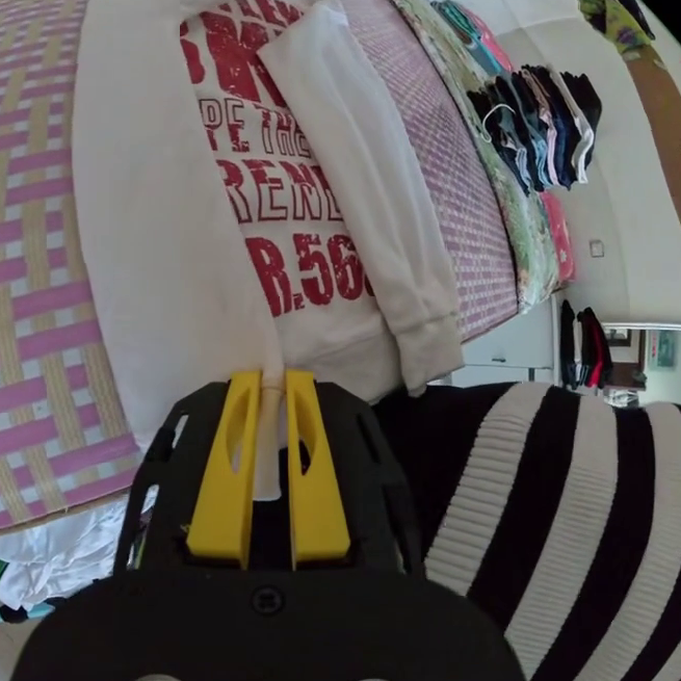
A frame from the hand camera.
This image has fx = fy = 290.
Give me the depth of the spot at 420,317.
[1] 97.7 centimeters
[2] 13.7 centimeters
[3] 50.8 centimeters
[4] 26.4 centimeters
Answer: [4]
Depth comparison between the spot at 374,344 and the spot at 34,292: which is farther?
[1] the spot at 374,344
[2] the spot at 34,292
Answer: [1]
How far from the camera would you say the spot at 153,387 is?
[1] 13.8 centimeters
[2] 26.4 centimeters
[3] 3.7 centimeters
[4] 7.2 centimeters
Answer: [1]
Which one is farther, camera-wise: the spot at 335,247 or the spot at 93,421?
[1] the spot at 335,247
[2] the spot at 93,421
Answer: [1]
